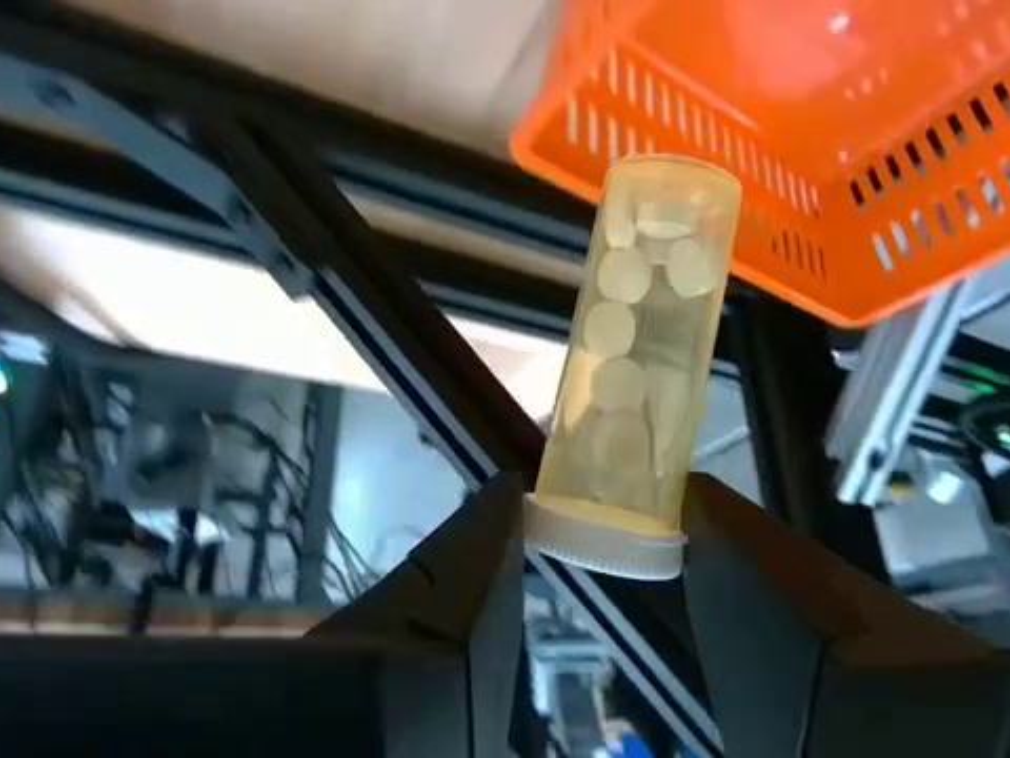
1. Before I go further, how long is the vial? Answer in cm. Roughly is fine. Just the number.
7
